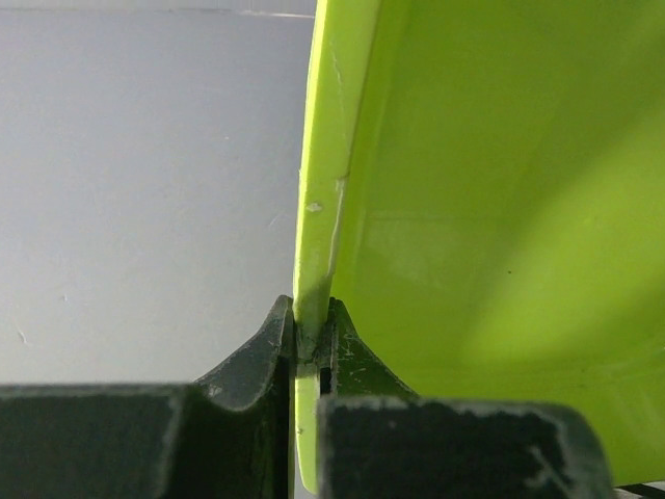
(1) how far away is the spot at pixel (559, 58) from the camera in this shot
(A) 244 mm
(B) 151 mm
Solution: B
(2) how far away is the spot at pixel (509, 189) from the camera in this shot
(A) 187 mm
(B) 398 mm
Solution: A
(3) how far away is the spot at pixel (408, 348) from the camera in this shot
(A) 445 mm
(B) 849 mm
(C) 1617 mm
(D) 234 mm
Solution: D
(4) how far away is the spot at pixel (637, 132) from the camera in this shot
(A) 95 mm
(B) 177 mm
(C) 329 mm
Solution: B
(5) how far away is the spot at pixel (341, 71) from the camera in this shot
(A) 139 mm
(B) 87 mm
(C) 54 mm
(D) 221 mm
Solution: B
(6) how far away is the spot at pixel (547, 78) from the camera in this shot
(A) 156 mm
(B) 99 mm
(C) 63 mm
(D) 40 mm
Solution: A
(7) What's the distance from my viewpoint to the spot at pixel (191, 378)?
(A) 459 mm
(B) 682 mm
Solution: A
